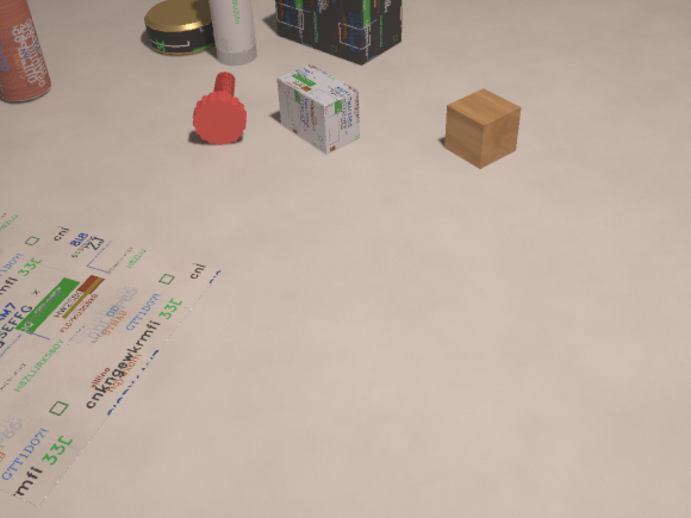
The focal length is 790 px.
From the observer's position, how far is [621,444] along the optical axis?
1.518ft

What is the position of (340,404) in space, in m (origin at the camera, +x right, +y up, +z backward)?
(-0.004, -0.089, -0.489)

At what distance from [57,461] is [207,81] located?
45.8cm

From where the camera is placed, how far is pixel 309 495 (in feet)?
1.449

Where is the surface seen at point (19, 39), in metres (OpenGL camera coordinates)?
(-0.316, 0.212, -0.743)

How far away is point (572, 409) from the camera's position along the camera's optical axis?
0.482 meters

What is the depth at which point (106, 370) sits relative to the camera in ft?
1.682

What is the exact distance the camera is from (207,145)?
712mm

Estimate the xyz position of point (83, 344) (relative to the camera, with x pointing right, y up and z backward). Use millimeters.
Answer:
(-178, -58, -531)

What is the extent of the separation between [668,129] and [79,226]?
51.1 centimetres

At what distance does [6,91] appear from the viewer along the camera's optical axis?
773mm

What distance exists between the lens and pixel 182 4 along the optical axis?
0.869m

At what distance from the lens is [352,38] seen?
2.635 feet

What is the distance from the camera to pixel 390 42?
2.744ft

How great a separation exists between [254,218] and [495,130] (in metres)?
0.210

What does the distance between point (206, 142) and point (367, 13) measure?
0.705 ft
